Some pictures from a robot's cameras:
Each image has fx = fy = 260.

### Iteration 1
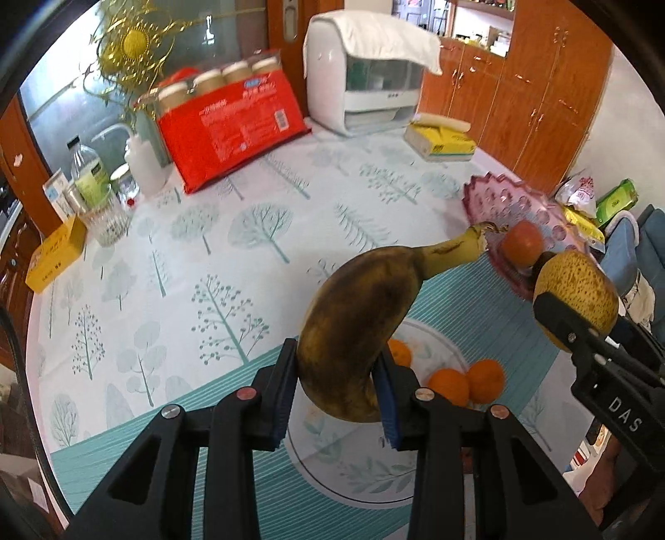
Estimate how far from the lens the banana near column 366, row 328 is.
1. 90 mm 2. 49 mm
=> 1.
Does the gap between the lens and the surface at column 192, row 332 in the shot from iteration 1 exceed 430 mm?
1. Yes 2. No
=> 2.
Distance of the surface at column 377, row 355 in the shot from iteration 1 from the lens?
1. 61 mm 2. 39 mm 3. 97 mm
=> 3.

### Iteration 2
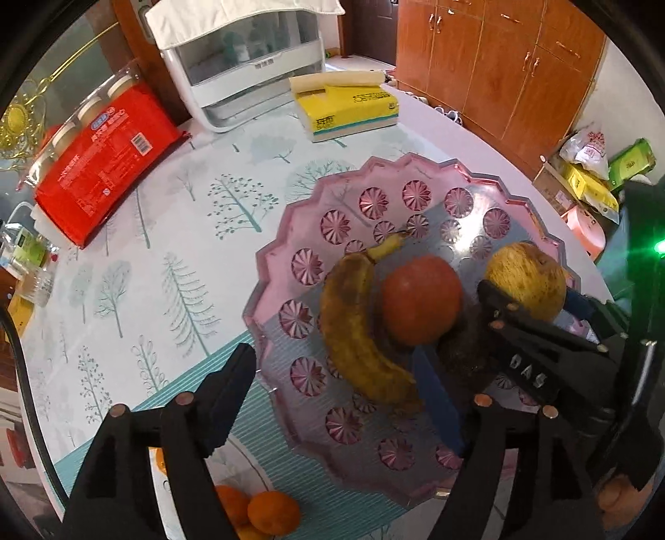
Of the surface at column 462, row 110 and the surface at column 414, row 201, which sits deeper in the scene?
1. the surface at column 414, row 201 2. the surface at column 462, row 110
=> 2.
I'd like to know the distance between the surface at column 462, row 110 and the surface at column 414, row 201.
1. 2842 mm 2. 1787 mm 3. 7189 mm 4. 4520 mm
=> 2.
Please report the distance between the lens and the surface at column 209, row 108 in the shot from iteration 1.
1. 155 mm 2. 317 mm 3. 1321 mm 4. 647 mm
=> 2.

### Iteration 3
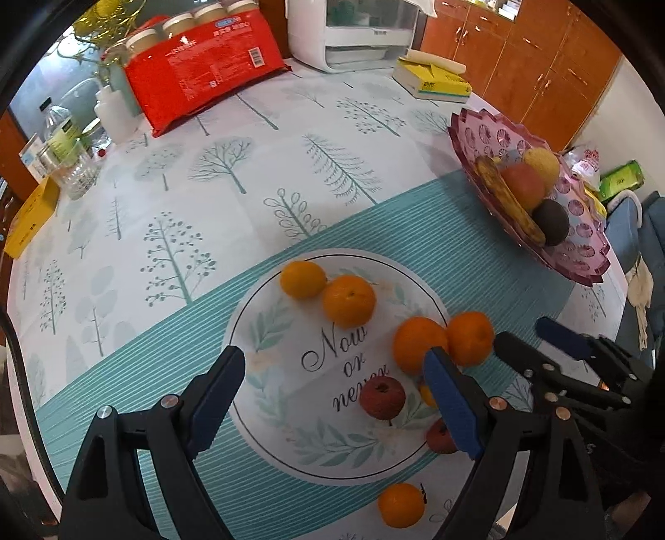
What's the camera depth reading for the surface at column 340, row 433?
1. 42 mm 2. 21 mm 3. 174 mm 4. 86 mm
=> 3.
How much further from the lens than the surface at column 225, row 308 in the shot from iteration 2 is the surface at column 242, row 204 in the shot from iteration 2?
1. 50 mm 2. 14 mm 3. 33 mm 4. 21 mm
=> 1.
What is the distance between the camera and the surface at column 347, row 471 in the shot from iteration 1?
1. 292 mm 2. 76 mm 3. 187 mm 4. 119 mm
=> 3.

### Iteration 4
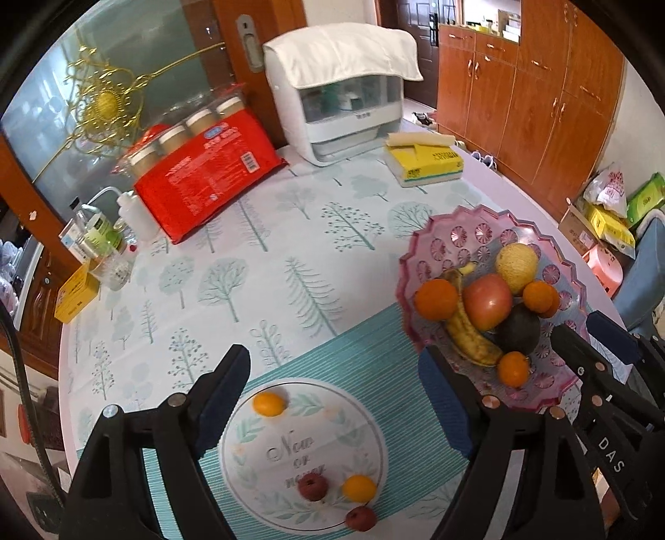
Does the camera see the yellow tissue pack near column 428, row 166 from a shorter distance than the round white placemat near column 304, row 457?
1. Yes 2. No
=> 2.
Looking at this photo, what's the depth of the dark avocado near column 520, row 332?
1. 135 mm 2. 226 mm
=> 2.
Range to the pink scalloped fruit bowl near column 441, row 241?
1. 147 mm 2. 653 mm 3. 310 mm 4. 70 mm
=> 3.

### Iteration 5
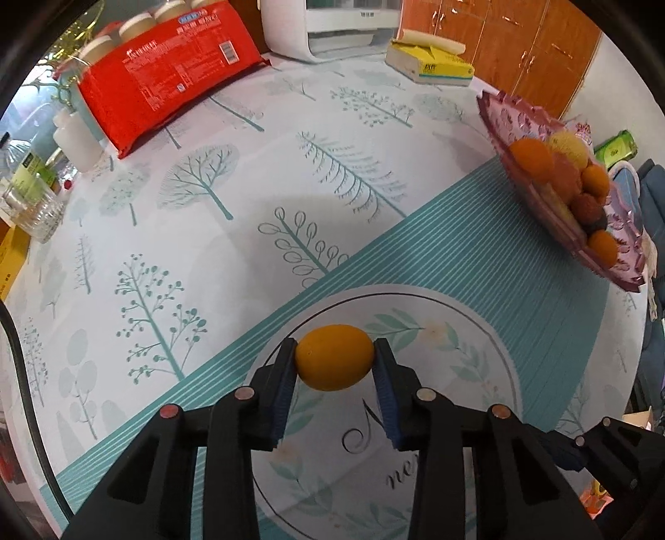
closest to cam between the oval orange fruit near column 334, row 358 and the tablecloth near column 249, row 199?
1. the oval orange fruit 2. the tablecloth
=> 1.
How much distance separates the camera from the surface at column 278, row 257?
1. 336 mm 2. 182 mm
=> 2.
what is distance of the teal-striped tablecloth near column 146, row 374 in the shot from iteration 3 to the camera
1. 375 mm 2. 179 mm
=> 2.
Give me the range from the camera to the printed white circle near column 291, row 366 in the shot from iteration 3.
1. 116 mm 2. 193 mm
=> 2.
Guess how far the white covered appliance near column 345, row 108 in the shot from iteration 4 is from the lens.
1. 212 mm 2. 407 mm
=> 2.
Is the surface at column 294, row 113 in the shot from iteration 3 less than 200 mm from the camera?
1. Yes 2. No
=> 2.
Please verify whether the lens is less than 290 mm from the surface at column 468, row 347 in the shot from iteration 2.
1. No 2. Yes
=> 2.
